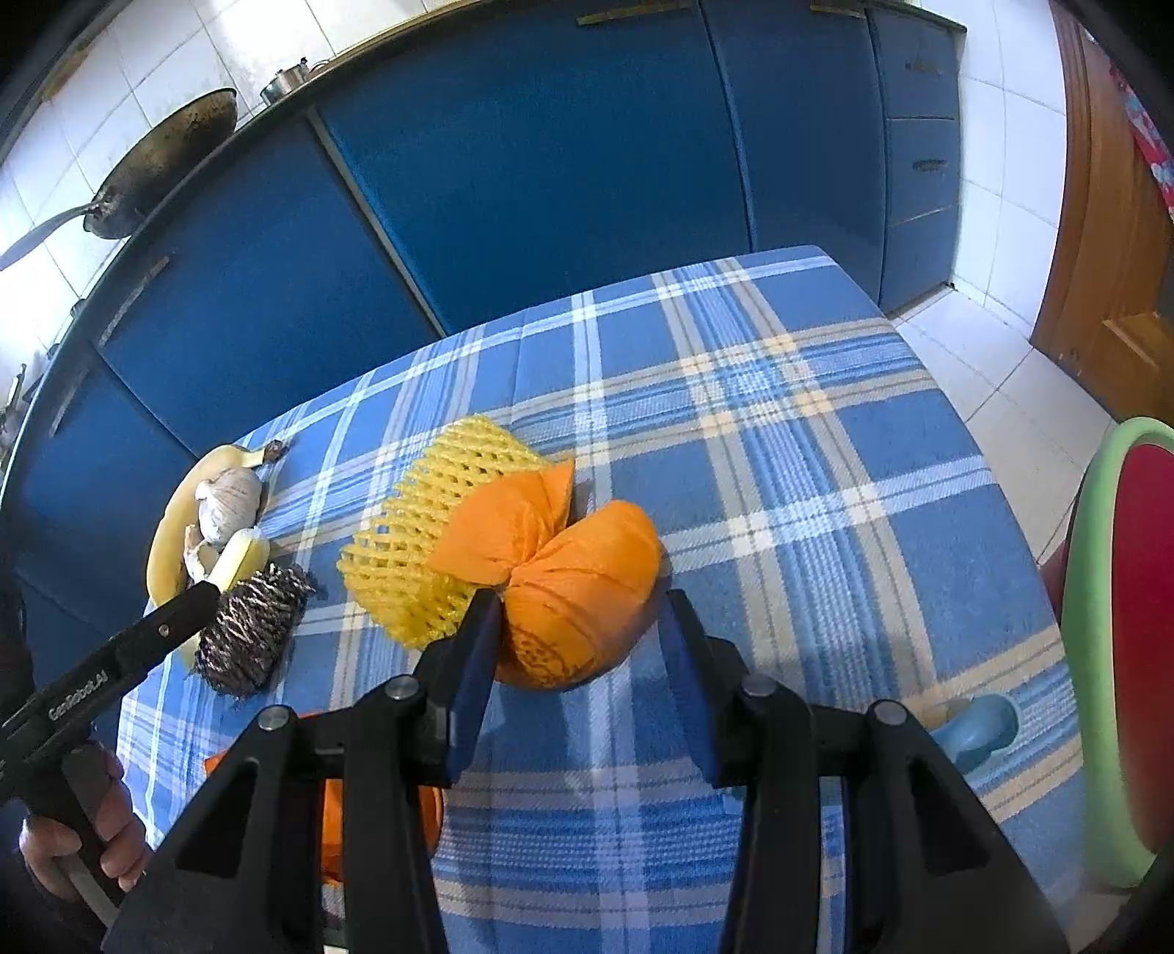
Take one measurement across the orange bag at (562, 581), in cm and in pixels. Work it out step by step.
Actual span ≈ 6.6 cm
Edges: (498, 478), (615, 665)
Span in pixels = √((615 − 498)² + (665 − 478)²) = 221 px
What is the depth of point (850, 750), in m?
0.06
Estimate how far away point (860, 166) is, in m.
0.53
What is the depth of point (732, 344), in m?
0.18
